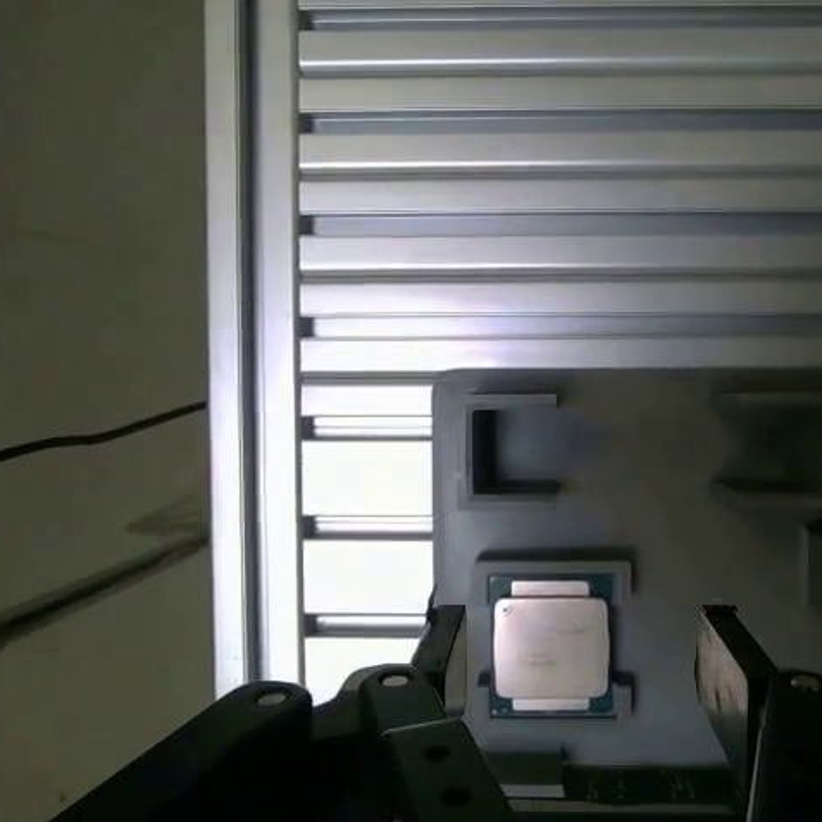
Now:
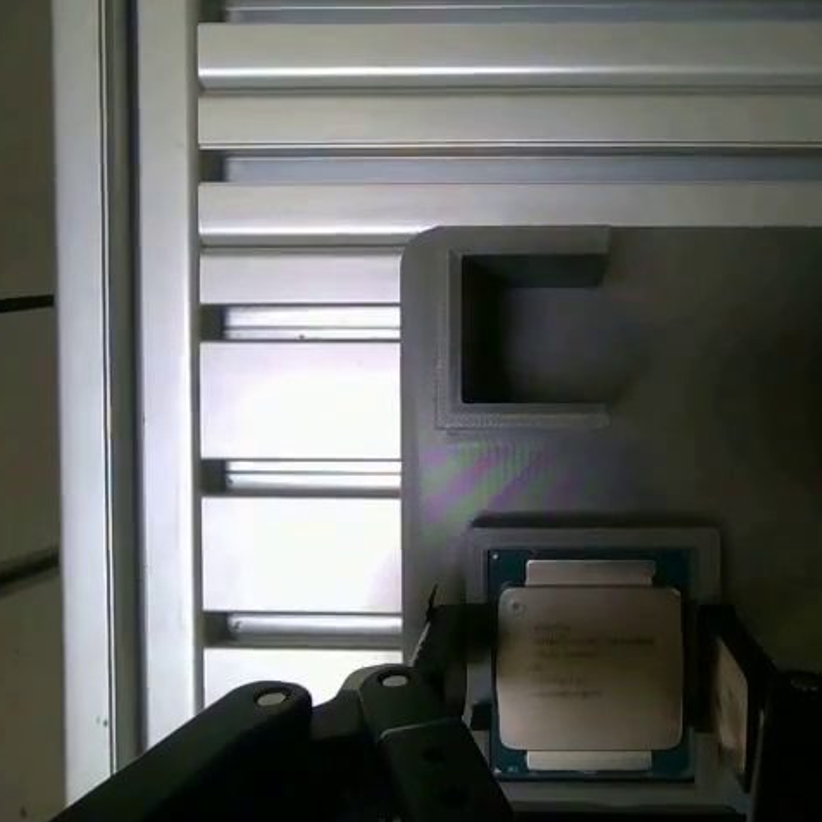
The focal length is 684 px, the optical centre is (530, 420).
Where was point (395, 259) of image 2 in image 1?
[428, 387]
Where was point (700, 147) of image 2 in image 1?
[623, 316]
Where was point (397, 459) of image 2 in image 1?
[430, 515]
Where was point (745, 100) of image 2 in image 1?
[651, 286]
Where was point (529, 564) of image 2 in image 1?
[514, 584]
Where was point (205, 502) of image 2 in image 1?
[305, 545]
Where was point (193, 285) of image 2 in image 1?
[297, 404]
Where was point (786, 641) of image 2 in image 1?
[677, 631]
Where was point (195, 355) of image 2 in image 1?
[298, 450]
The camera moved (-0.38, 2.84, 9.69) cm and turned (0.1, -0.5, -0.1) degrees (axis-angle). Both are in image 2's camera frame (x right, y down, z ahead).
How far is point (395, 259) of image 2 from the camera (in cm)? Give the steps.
In image 1: (428, 387)
Lens distortion: small
Corrected for the turn = (428, 387) rotated by (-0.1, 0.5, 0.1) degrees = (434, 388)
Parallax in y = 388 − 259 = 129 px
Pixels from centre = 388 − 420 = -32 px
Depth = (focal length × move down − pixels from centre × move ahead) / parallax = (684 × 2.84 − (-32) × 9.69) / 129 = (1942.56 − (-310.08)) / 129 = 2252.64 / 129 = 17.5 cm
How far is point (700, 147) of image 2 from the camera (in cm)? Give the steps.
In image 1: (623, 316)
Lens distortion: small
Corrected for the turn = (623, 316) rotated by (-0.1, 0.5, 0.1) degrees = (629, 317)
Parallax in y = 317 − 147 = 170 px
Pixels from centre = 317 − 420 = -103 px
Depth = (focal length × move down − pixels from centre × move ahead) / parallax = (684 × 2.84 − (-103) × 9.69) / 170 = (1942.56 − (-998.07)) / 170 = 2940.63 / 170 = 17.3 cm
